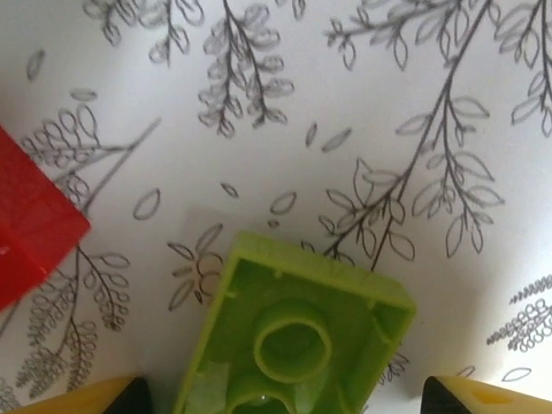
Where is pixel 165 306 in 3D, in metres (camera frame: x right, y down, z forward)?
(-0.021, 0.019, 0.084)

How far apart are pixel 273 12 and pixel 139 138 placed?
0.095ft

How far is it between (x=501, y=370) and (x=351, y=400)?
0.128 ft

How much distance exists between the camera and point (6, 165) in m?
0.068

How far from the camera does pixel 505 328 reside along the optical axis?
91mm

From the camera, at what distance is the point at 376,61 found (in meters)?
0.073

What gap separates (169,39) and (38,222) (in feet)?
0.112

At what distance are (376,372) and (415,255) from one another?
23 mm

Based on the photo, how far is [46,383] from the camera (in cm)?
8.8

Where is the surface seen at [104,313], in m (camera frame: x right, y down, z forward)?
(-0.033, 0.020, 0.084)

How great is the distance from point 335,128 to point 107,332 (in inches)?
2.27

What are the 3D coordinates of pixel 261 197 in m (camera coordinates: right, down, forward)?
(-0.002, -0.002, 0.079)

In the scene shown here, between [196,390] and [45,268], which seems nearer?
[45,268]

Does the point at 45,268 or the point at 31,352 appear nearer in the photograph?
the point at 45,268

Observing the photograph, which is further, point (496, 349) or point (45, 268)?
point (496, 349)

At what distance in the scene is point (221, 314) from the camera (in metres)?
0.080

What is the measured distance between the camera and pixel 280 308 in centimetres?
7.7

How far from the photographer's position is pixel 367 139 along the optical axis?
0.077m

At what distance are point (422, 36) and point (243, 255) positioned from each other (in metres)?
0.045

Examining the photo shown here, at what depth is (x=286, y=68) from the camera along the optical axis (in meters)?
0.072

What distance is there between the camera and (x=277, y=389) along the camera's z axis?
0.268ft
